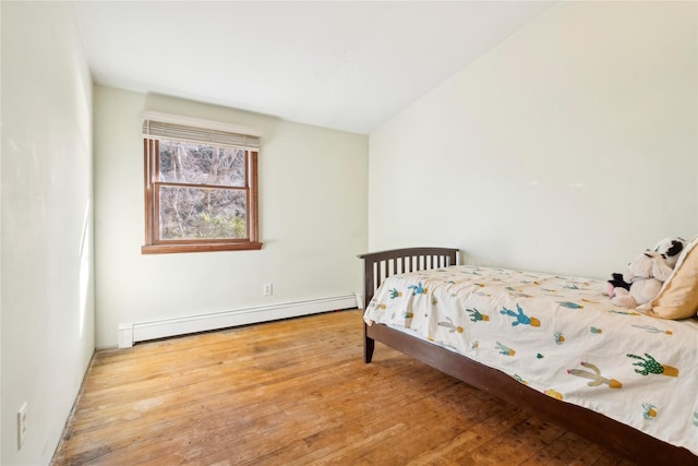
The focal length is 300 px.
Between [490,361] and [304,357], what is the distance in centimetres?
129

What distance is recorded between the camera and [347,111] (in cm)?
298

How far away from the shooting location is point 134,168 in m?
2.43

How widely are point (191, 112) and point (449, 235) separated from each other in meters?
2.48

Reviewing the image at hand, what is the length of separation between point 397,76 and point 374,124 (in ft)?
2.96

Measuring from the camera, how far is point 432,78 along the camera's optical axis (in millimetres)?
2490

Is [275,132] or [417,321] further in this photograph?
[275,132]

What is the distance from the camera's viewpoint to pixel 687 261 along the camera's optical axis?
39.0 inches

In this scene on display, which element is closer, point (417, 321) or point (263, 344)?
point (417, 321)

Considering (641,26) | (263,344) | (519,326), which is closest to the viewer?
(519,326)

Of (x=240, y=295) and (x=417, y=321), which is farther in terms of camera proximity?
(x=240, y=295)

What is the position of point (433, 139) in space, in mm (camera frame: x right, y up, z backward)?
(757, 840, -2705)

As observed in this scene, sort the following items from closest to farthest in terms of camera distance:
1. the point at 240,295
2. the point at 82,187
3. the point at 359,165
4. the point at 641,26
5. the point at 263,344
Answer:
1. the point at 641,26
2. the point at 82,187
3. the point at 263,344
4. the point at 240,295
5. the point at 359,165

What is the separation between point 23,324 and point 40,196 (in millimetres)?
452

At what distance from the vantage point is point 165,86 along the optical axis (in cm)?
240

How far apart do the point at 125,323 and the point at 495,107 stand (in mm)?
3284

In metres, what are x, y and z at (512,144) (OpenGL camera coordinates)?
(1.14, 0.62, -2.11)

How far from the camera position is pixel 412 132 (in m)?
2.93

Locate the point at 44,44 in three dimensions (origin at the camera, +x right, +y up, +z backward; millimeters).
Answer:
(-1134, 702, -1123)

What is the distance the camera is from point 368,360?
205 cm

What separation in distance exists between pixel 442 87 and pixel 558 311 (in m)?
2.12

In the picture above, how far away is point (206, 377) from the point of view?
6.21 feet

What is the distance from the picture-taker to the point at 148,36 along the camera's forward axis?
1851mm
